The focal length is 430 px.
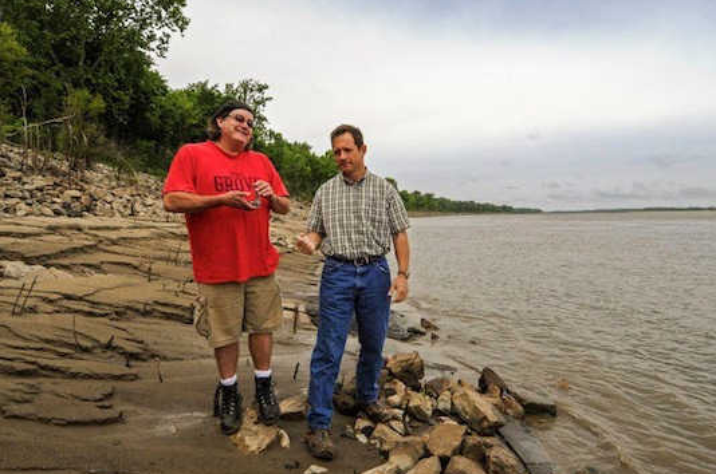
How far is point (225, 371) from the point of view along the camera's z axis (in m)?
3.41

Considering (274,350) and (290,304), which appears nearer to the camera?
(274,350)

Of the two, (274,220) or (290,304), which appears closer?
(290,304)

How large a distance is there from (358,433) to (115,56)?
3209cm

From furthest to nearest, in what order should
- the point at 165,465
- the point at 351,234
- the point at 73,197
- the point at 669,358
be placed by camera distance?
1. the point at 73,197
2. the point at 669,358
3. the point at 351,234
4. the point at 165,465

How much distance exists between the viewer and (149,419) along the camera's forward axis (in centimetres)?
335

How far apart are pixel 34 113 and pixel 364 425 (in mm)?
31303

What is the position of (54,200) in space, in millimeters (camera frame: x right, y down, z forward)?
(-8155, -986, 11908)

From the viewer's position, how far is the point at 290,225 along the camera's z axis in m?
28.6

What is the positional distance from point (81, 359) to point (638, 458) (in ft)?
18.1

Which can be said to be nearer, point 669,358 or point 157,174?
point 669,358

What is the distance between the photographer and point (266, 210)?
3.54 metres

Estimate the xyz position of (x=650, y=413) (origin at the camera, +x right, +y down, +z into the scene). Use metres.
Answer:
(3.63, 2.19, 5.24)

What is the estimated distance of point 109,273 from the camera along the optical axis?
285 inches

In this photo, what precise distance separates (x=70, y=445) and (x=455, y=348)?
6.04 metres

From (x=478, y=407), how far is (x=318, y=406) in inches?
65.4

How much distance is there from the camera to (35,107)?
85.8 ft

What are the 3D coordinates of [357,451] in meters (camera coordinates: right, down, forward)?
(0.00, 1.71, 3.42)

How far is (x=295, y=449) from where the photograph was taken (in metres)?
3.27

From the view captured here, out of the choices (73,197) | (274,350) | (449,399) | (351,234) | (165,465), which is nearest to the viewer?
(165,465)

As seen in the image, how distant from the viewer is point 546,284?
1463 cm

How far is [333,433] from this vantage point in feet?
11.9

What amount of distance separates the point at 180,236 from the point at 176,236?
14cm
